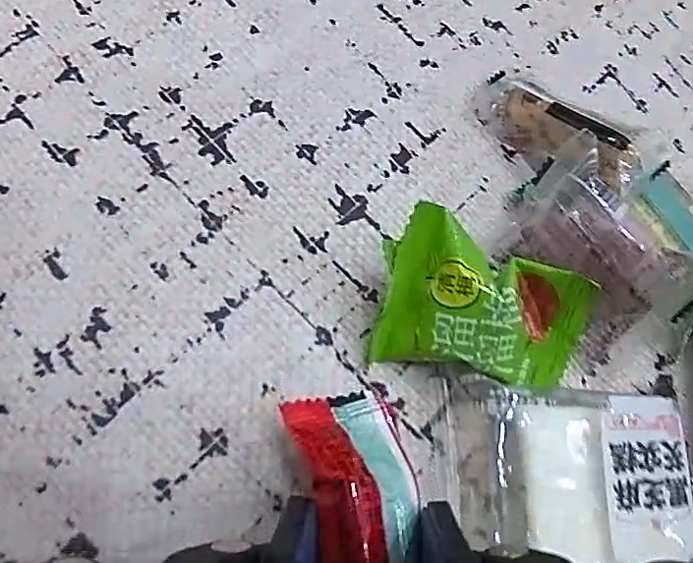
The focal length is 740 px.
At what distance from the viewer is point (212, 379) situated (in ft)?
0.60

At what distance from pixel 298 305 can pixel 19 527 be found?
94 millimetres

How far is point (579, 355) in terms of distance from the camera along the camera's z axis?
0.22 m

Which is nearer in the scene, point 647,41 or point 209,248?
point 209,248

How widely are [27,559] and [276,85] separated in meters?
0.16

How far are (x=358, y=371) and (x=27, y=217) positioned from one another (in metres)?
0.10

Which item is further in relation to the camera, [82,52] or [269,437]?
[82,52]

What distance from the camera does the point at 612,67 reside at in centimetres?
29.0

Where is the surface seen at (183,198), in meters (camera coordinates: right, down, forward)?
(-0.046, -0.023, 0.201)

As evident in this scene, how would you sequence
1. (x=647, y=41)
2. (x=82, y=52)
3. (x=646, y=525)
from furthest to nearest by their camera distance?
(x=647, y=41) > (x=82, y=52) > (x=646, y=525)

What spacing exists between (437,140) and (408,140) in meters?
0.01

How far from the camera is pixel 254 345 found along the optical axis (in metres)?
0.19

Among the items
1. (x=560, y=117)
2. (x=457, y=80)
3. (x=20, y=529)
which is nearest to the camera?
(x=20, y=529)

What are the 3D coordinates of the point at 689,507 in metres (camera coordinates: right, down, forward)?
(0.097, 0.062, 0.183)

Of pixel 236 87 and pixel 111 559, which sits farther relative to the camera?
pixel 236 87

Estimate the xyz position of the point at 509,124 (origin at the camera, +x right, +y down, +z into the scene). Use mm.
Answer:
(56, -55, 247)

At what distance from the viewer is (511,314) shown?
0.19 metres

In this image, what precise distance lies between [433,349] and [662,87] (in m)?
0.19

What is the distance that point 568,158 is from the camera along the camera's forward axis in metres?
0.22

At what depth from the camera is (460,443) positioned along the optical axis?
193 mm

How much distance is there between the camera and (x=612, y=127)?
22.5 cm

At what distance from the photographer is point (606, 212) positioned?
0.20 metres
